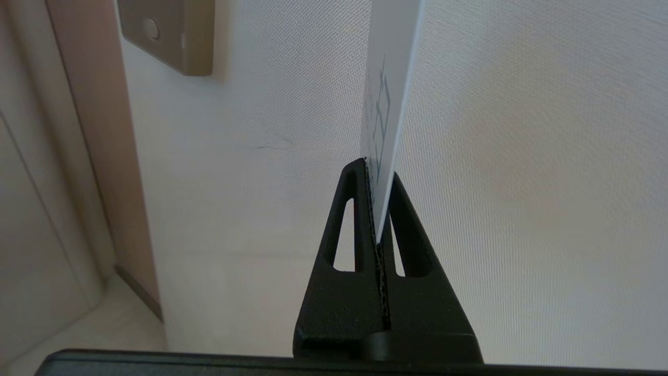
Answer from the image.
| the spot at <158, 154> to the lock plate at <172, 31> straight line | 15.5 cm |
| viewer distance to the spot at <453, 183> | 16.0 cm |
